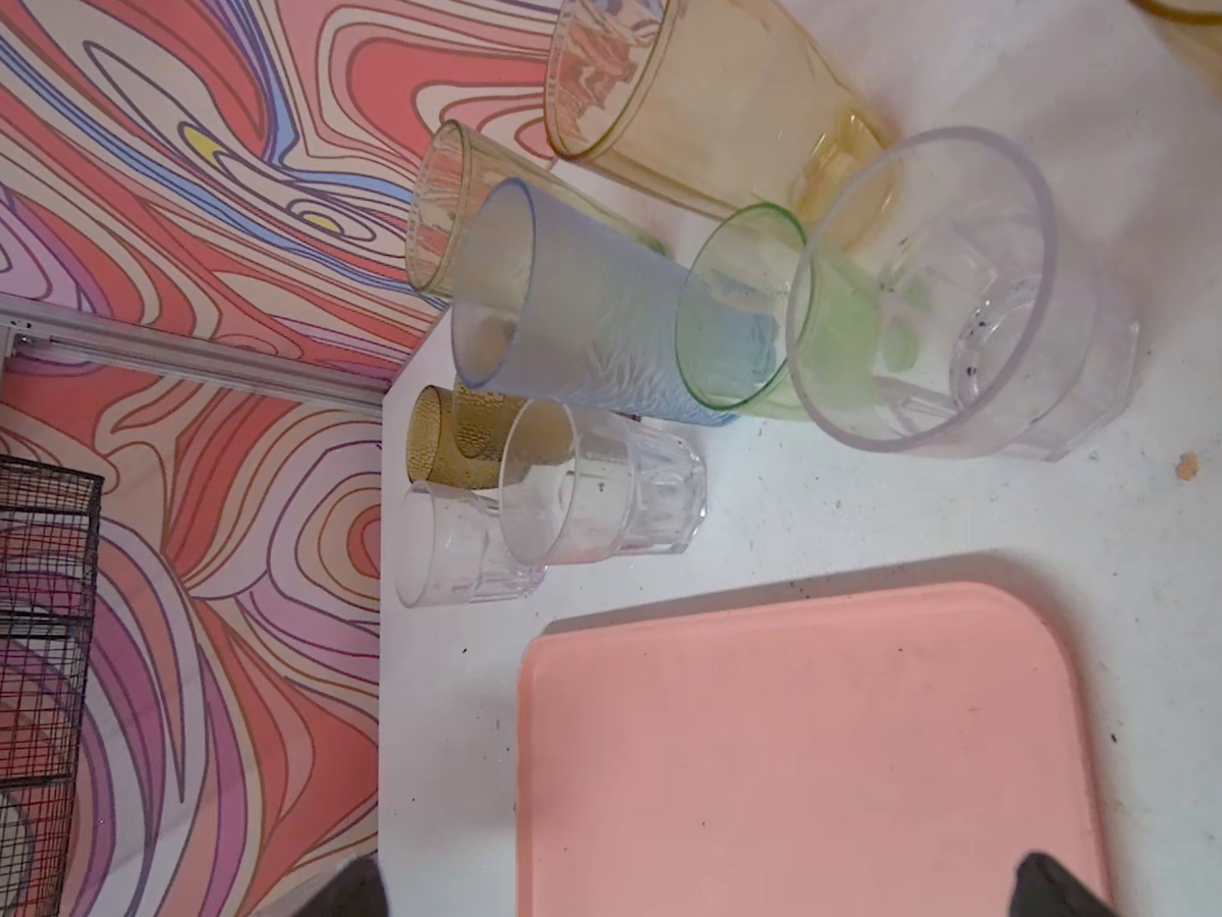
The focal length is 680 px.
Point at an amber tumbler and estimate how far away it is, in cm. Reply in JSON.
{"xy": [697, 95], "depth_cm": 22.2}
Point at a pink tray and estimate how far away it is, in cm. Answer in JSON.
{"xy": [798, 778], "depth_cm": 30.8}
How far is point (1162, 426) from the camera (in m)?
0.22
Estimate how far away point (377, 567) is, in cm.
87.9
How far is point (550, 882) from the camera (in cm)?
45.5
